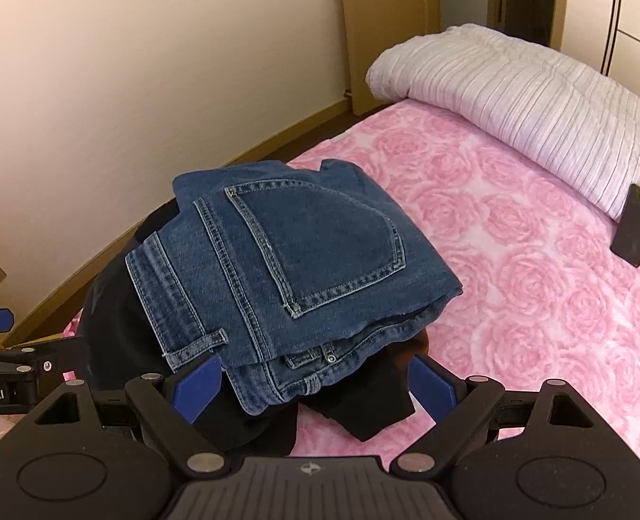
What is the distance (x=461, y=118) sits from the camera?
0.72m

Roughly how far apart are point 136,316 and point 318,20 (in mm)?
1524

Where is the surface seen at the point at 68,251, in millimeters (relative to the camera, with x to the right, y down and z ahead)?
(-1011, -48, 1168)

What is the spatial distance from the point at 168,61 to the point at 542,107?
1.17 m

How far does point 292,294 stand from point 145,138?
1182 mm

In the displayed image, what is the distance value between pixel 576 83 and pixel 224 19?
1173 millimetres

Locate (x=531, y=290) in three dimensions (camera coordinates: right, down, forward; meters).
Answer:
(0.323, 0.042, 0.470)

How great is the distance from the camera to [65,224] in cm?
110.3

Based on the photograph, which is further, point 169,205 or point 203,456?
point 169,205

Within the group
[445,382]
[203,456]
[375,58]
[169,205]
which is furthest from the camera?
[375,58]

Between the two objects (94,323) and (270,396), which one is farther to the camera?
(94,323)

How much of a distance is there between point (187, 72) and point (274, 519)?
1394 mm

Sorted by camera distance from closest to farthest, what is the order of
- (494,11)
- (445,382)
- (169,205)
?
(445,382) < (169,205) < (494,11)

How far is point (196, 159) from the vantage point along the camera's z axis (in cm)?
138.0

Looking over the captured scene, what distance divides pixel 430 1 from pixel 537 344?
1948 mm

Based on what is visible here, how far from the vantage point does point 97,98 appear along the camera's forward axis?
0.95 m

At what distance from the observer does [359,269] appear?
0.35 meters

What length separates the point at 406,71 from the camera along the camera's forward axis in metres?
0.75

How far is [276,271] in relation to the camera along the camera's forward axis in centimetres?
30.6

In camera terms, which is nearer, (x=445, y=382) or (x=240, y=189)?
(x=445, y=382)

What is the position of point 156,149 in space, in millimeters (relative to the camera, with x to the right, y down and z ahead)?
(-629, -440, 1228)

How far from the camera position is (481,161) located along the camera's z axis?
642 mm

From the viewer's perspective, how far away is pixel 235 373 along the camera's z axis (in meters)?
0.28
